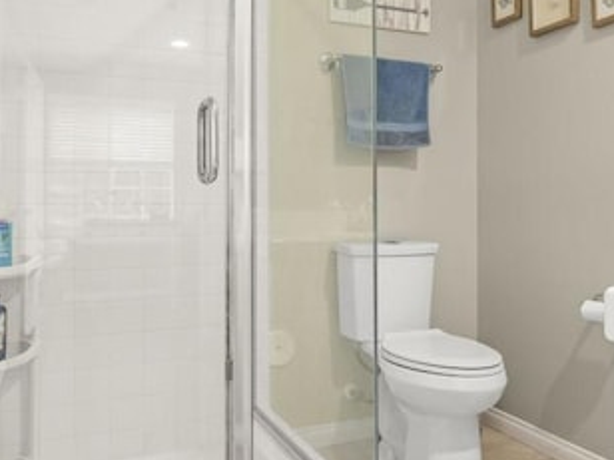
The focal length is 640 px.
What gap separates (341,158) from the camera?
66.3 inches

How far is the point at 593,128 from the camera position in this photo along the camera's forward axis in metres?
2.12

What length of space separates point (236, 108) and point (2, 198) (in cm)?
96

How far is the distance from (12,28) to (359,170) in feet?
3.99

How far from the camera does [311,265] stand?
5.83 ft

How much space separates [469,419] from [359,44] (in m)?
1.16

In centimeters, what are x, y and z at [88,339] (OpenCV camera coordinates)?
(-70, 35, 214)

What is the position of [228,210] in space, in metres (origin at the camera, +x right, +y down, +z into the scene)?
(-0.17, -0.05, 1.46)

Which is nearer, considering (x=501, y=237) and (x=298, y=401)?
(x=298, y=401)

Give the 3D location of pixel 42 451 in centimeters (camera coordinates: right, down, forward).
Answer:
(-82, 69, 208)

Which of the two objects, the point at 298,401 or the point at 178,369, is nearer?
the point at 298,401

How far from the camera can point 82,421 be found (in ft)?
7.00

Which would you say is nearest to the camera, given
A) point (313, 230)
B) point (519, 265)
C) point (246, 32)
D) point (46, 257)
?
point (246, 32)

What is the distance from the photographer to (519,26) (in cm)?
247

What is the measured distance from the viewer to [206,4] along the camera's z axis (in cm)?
221

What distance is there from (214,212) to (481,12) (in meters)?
1.46

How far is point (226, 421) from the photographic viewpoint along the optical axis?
145 cm

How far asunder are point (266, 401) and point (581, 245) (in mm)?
1242

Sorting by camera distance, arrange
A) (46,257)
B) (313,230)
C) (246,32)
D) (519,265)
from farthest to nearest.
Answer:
(519,265) → (46,257) → (313,230) → (246,32)

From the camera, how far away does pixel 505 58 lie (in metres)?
2.55

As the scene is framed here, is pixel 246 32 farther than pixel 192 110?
No

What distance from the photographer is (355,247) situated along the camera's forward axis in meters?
1.66

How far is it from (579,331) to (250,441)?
1310 millimetres
